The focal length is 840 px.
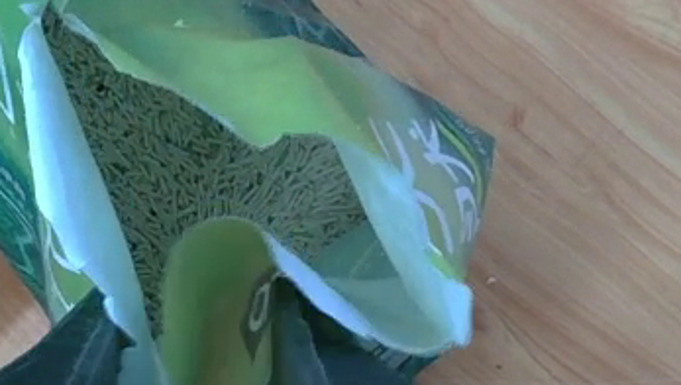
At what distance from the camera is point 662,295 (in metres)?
0.333

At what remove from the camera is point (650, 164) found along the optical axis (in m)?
0.348

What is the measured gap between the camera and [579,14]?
1.206ft

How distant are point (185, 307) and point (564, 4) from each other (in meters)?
0.284

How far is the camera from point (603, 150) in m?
0.350

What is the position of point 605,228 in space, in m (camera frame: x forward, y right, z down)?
(0.341, 0.098, 0.014)

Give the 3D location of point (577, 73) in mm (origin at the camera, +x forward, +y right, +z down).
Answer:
(360, 93, -48)

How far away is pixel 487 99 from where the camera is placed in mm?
358

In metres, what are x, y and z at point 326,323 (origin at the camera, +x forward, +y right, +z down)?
(0.123, -0.002, 0.019)

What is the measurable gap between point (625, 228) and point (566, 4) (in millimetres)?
97

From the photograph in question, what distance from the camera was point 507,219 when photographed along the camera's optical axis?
0.343 meters

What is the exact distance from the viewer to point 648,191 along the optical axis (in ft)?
1.131

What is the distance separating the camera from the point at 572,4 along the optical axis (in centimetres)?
36.9

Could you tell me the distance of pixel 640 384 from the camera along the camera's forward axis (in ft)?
1.062
